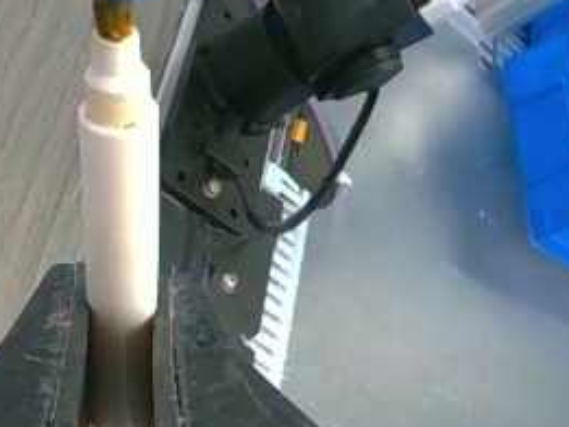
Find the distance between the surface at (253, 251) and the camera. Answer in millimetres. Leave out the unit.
560

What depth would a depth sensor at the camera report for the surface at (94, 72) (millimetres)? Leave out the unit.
99

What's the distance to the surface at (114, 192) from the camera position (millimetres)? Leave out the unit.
106

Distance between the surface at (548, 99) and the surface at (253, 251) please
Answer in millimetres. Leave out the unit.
371

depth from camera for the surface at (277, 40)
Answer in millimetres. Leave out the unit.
542

